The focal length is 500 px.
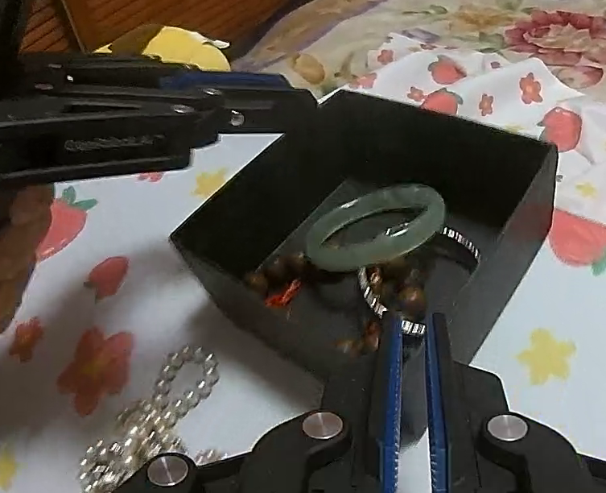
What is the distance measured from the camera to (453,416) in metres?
0.082

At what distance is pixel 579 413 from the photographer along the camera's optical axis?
0.547ft

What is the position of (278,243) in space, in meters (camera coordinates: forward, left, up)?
(0.274, 0.014, 0.001)

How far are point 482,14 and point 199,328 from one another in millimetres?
1061

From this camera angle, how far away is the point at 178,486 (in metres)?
0.070

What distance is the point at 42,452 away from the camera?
229 millimetres

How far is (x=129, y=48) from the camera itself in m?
0.688

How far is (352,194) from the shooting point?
0.289 meters

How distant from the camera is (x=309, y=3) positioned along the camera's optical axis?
42.44 inches

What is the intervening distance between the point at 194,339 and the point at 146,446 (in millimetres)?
62

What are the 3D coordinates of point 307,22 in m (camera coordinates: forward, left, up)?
(1.027, 0.007, 0.493)

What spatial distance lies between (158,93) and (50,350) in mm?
203

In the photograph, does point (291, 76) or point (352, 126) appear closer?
point (352, 126)

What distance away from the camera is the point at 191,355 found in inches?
9.60

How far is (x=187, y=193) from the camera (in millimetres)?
339

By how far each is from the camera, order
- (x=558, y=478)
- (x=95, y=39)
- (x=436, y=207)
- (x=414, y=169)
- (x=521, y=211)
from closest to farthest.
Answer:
1. (x=558, y=478)
2. (x=521, y=211)
3. (x=436, y=207)
4. (x=414, y=169)
5. (x=95, y=39)

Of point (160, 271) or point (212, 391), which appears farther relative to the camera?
point (160, 271)

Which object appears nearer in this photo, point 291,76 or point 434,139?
point 434,139

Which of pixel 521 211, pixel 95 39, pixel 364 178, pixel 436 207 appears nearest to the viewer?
pixel 521 211

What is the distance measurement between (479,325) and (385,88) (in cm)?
66.9

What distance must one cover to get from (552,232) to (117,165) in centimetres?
20.3

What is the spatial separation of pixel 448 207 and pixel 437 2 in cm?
100.9

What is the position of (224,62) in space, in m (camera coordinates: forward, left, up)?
(0.745, 0.133, 0.285)
